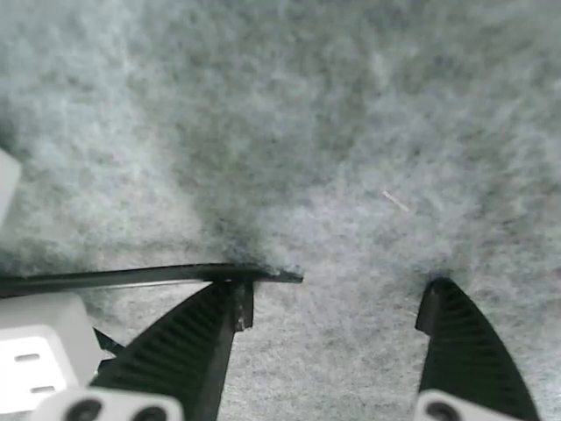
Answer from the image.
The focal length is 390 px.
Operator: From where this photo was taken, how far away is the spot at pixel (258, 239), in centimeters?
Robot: The spot at pixel (258, 239) sits about 11.1 centimeters away.
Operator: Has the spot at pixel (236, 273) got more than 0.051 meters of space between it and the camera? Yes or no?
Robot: yes
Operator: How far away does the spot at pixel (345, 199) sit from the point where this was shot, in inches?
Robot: Roughly 3.9 inches from the viewpoint.
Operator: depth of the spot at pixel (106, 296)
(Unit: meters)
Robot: I'd say 0.132 meters.
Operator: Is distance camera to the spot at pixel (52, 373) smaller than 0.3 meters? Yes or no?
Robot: yes
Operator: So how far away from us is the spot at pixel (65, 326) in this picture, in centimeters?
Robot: Estimated at 12.3 centimeters.
